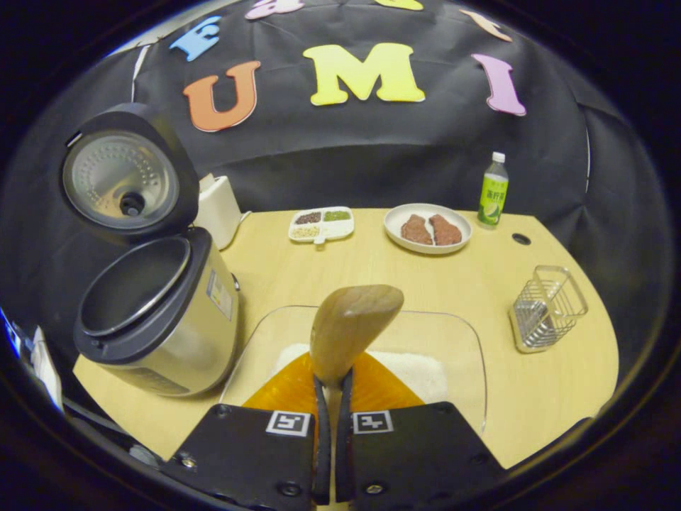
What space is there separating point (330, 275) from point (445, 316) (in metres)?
0.217

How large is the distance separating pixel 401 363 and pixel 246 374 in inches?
7.97

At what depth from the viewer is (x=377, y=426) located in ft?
0.188

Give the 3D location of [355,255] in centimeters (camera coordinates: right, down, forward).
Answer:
(3.1, 0.1, 46.2)

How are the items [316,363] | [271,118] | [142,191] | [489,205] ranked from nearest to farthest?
[316,363], [142,191], [489,205], [271,118]

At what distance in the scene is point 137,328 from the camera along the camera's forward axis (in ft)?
0.392

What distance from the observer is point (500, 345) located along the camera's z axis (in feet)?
0.781

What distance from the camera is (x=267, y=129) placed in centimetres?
59.7

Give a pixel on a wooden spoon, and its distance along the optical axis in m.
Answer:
(351, 327), 0.081 m

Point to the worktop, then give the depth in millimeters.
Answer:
(486, 290), 333 millimeters

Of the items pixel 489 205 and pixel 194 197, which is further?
pixel 489 205

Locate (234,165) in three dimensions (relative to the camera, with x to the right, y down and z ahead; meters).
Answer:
(-0.359, -0.355, 0.667)

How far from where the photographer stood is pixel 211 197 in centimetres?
44.0

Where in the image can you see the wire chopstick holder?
(546, 309)

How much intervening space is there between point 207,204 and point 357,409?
0.517m

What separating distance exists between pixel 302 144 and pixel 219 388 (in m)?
0.725

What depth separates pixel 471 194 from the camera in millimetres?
666

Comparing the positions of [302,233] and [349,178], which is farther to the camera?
[349,178]

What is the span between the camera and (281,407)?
0.073m

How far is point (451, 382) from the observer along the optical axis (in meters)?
0.210
